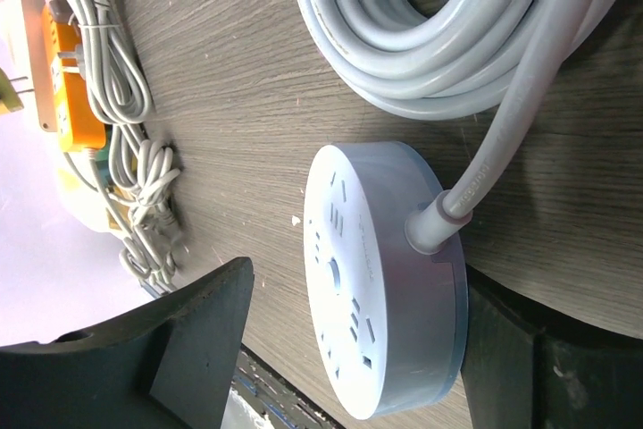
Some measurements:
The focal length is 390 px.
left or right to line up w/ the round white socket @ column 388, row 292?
right
